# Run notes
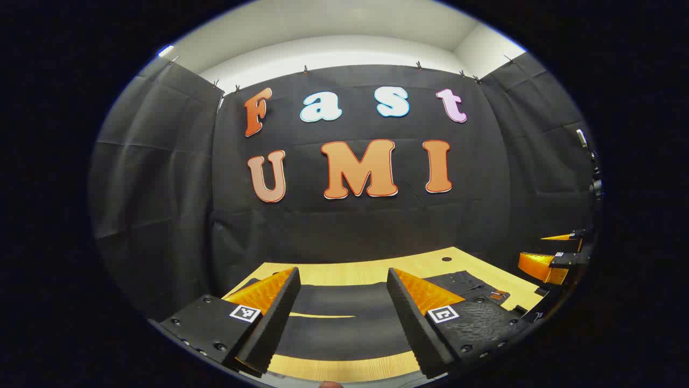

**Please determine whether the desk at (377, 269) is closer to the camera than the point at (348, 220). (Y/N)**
Y.

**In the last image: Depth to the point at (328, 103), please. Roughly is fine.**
890 millimeters, roughly.

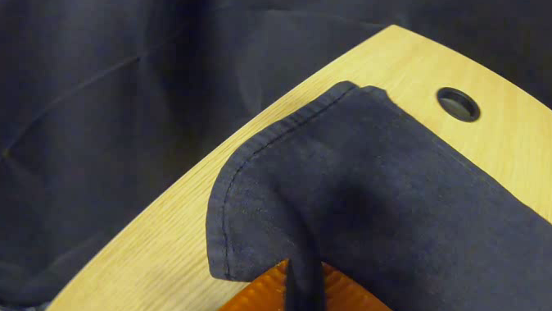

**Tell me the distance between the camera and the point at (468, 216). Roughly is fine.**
Estimated at 139 millimeters.

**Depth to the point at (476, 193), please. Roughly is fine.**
Close to 149 millimeters.

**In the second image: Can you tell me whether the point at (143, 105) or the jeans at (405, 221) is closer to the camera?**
That would be the jeans at (405, 221).

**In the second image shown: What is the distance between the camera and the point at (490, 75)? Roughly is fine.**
Depth: 247 millimeters.

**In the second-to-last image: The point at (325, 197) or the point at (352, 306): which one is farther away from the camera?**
The point at (325, 197), I'd say.

